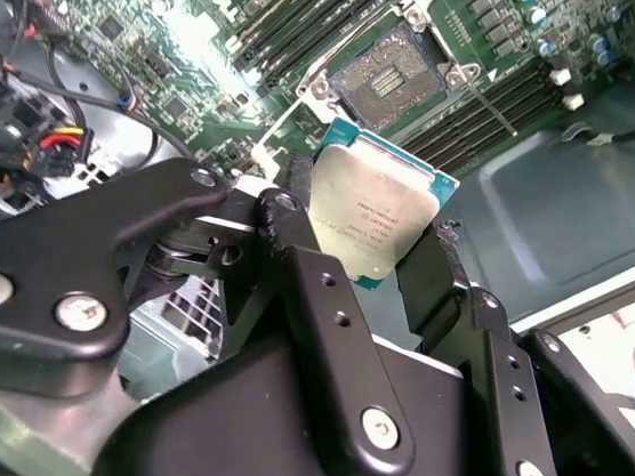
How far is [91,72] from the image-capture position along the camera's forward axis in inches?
12.05

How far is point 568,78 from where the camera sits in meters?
0.263

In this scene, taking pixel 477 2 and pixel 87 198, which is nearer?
pixel 87 198

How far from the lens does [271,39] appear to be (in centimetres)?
27.3

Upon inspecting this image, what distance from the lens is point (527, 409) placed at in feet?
0.264

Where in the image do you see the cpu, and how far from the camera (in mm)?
(376,215), 146 mm

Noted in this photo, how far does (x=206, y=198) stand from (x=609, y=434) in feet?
0.314

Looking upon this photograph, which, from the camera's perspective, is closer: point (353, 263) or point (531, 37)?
point (353, 263)

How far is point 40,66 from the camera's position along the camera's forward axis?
28.8cm

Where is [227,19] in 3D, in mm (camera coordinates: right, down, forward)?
(-54, -132, 272)

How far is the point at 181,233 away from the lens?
0.328 ft

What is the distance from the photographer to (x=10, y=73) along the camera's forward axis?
269 millimetres

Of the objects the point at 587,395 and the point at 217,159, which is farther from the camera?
the point at 217,159

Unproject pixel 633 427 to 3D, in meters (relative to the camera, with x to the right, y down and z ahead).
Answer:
(0.066, 0.040, 0.092)

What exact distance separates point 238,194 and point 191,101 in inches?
8.41

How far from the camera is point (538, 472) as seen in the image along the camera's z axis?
0.222 feet

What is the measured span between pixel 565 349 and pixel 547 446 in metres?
0.044

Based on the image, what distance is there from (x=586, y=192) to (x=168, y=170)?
9.19 inches
